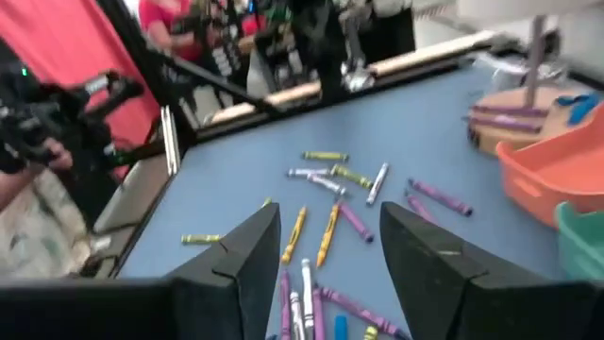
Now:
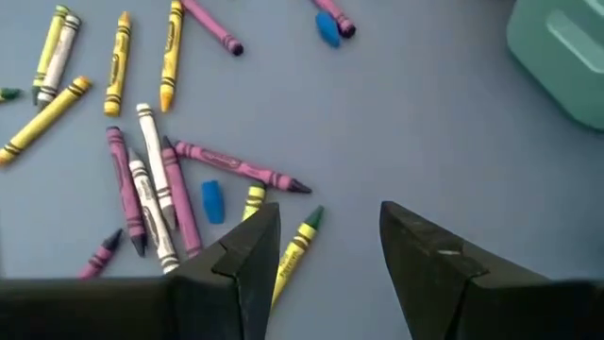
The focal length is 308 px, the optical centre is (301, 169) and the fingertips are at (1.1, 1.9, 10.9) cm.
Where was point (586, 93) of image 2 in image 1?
out of view
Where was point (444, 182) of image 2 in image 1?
out of view
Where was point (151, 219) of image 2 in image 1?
[298, 331]
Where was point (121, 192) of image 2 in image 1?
[282, 310]
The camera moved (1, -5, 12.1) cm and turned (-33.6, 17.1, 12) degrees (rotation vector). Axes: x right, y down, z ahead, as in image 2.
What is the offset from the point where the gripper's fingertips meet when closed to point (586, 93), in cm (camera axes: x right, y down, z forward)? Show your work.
Match in image 1: out of view, so can't triangulate
Depth by eye ~ 14.0 cm
Right of the camera ~ 13.1 cm
Down from the camera ~ -3.4 cm
Offset = (right, down, depth) - fingertips = (13.1, -3.4, 14.0) - (1.1, 1.9, 10.9) = (12.0, -5.3, 3.1) cm
Between the fingers? no
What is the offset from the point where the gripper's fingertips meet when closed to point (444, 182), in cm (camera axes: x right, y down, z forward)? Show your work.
Match in image 1: out of view, so can't triangulate
Depth by eye ~ 16.3 cm
Right of the camera = (x - centre x) * depth / focal length = (444 - 301) * 16.3 / 308 = 7.6 cm
Down from the camera = (y - centre y) * depth / focal length = (182 - 169) * 16.3 / 308 = 0.7 cm
Offset = (right, down, depth) - fingertips = (7.6, 0.7, 16.3) - (1.1, 1.9, 10.9) = (6.5, -1.2, 5.4) cm
Between the fingers? no
